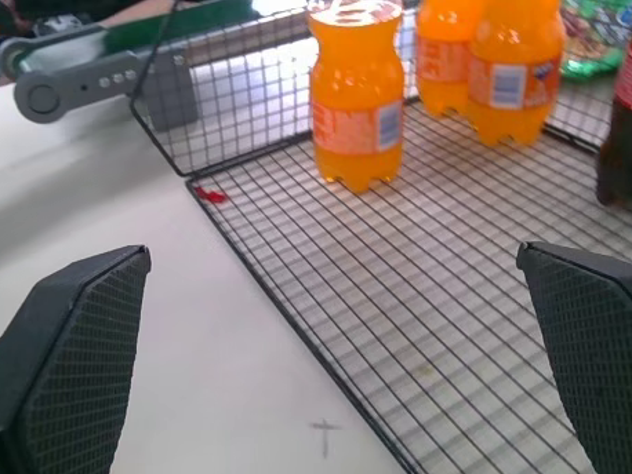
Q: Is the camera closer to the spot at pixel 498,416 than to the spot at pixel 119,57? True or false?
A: True.
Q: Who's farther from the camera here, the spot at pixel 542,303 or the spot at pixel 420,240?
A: The spot at pixel 420,240.
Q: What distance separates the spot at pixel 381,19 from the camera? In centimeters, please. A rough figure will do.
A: About 32 cm.
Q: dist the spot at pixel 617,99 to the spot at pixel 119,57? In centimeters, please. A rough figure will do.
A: About 35 cm.
